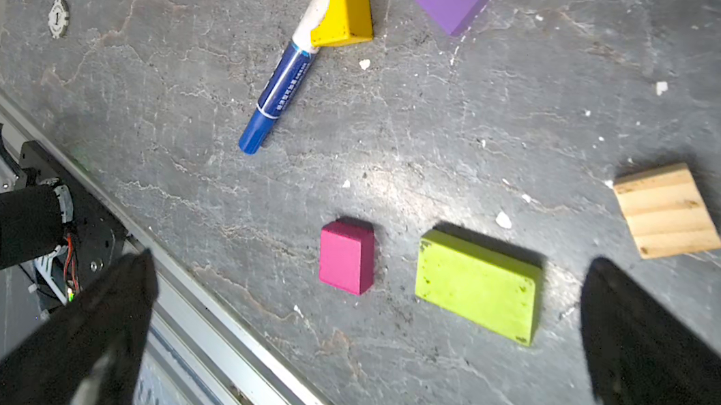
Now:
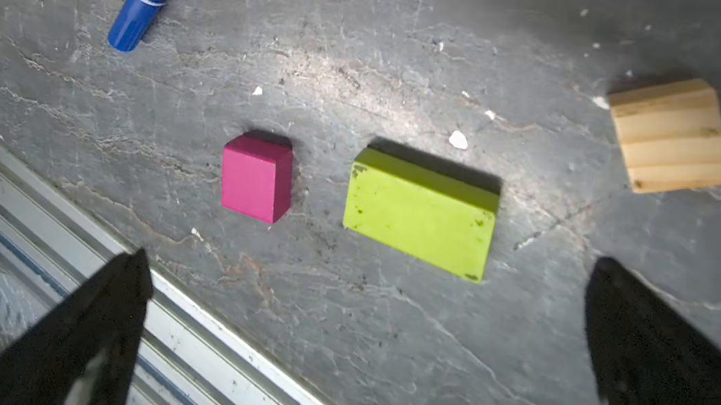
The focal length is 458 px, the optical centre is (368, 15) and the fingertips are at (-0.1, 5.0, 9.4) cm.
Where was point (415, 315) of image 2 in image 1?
[481, 386]
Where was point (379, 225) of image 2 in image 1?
[443, 293]
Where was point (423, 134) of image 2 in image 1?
[475, 216]
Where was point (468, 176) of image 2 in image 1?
[514, 252]
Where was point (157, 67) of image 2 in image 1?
[272, 167]
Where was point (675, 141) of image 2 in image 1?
[666, 212]
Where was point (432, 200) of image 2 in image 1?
[484, 269]
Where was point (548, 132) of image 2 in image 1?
[573, 212]
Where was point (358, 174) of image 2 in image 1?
[424, 248]
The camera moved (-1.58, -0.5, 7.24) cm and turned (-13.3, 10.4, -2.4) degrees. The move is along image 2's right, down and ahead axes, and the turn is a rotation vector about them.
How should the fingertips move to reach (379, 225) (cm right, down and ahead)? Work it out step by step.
In image 1: (443, 293)
Lens distortion: small, but non-square pixels can throw off triangulation
Depth by eye: about 19.0 cm
Right of the camera: about 0.5 cm
Down from the camera: about 8.2 cm
Offset = (right, down, depth) - fingertips = (0.5, 8.2, 19.0) - (-0.1, 5.0, 9.4) = (0.6, 3.2, 9.6) cm
Is that point where the fingertips would close? no
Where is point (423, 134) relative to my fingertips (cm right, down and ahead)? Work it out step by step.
In image 1: (475, 216)
Lens distortion: small
With the camera's turn undone = (475, 216) rotated by (13.3, -10.4, 2.4) degrees = (380, 98)
Shift in x = 380 - 423 = -43 px
Pixels from centre = 380 - 368 = 12 px
Depth = (focal length * move right - pixels from centre * move ahead) / shift = (458 * (-1.58) - 12 * 7.24) / (-43) = (-723.64 - 86.88) / (-43) = -810.52 / (-43) = 18.8 cm
Right of the camera: about 2.3 cm
Down from the camera: about 4.6 cm
Offset = (right, down, depth) - fingertips = (2.3, 4.6, 18.8) - (-0.1, 5.0, 9.4) = (2.4, -0.4, 9.4) cm
Is that point where the fingertips would close? no
